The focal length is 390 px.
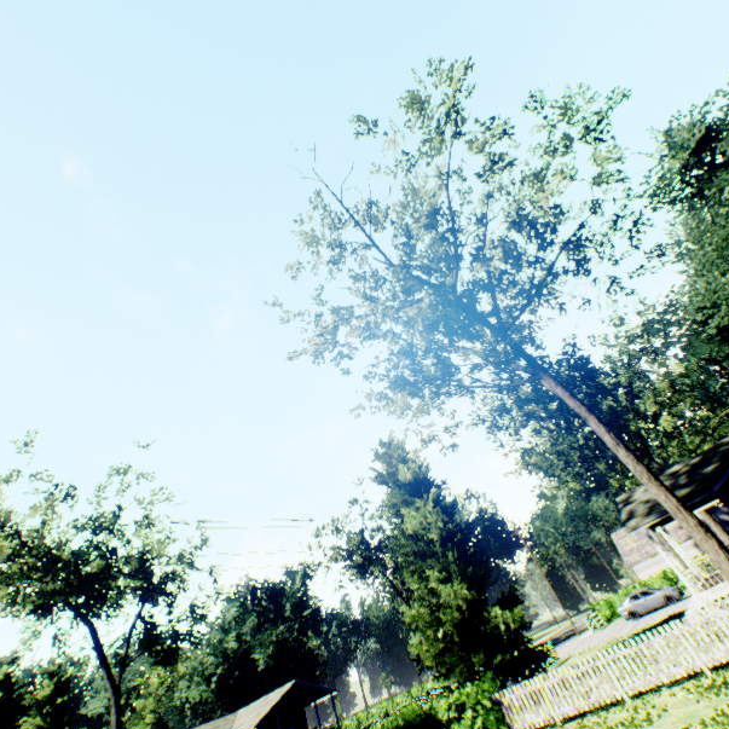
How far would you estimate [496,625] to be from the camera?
2137cm

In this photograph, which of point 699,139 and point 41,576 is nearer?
point 41,576

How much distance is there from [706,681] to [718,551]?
3961mm

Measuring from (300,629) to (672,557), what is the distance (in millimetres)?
54445

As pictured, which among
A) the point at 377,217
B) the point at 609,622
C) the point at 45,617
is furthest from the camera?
the point at 609,622

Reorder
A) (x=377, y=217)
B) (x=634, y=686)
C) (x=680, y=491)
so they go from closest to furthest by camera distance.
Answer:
(x=634, y=686) < (x=377, y=217) < (x=680, y=491)

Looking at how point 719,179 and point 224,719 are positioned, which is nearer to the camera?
point 719,179

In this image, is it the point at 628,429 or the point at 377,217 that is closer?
the point at 377,217

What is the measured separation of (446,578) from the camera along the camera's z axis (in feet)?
74.3

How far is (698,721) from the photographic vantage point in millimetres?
8571

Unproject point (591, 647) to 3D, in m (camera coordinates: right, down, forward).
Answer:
(15.90, 19.74, 26.88)

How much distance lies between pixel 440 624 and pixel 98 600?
20301 millimetres

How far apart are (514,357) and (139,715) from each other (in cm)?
9960

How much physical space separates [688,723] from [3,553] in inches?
1350

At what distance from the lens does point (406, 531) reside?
2382 cm

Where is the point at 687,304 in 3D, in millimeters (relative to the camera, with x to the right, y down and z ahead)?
(24165, -4537, 28965)

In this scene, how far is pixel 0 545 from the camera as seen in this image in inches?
916

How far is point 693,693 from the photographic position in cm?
1039

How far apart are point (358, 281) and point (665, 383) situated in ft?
111

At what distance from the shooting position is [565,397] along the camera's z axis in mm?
16775

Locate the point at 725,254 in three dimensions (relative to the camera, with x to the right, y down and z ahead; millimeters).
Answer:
(24031, -7321, 25751)

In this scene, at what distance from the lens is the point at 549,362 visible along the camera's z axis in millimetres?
17520

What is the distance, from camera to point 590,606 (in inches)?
1600
